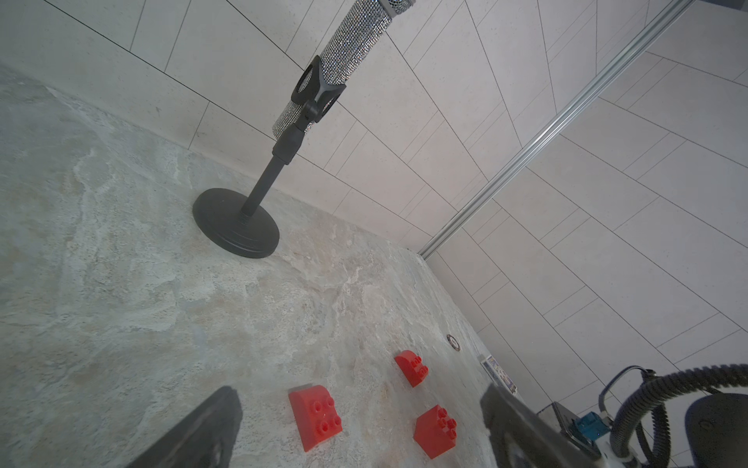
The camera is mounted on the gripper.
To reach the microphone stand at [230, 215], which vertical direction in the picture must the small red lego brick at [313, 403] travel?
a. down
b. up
b
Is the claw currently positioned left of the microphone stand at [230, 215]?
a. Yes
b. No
b
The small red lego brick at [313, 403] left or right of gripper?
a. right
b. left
b
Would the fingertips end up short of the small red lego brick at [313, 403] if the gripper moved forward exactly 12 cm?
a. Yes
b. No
b
